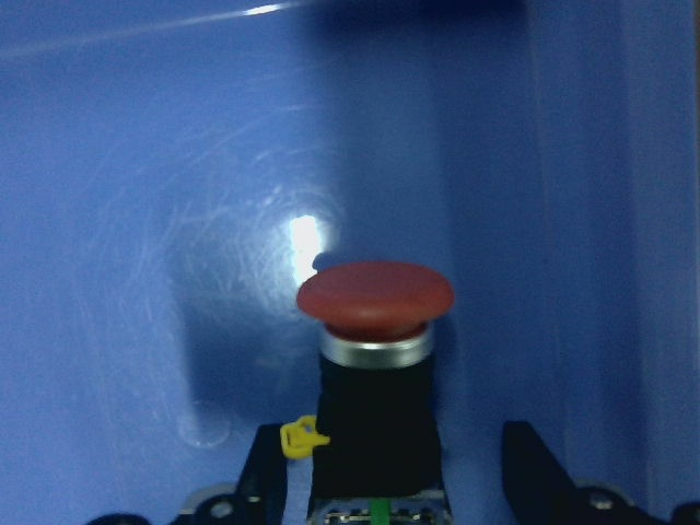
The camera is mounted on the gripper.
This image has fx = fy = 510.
Q: What is the distance between the camera and the point at <567, 133>?
A: 13.9 centimeters
Q: How far do you reckon the point at <347, 31> is from the point at <119, 378>?
A: 12.1 centimeters
Q: Find the depth of the point at <119, 378>.
A: 15.4 centimeters
Q: How far from the camera would you say the point at <283, 451> is?
A: 12.8 centimeters
Q: Is the point at <347, 31> less than 6 centimeters out from the lens? (Y/N)
A: N
Q: What distance is there between the point at <483, 178> and the point at <567, 133>?
A: 2.6 centimeters
Q: What's the z-distance of the point at <538, 431> from the camera?
A: 15.6 centimeters
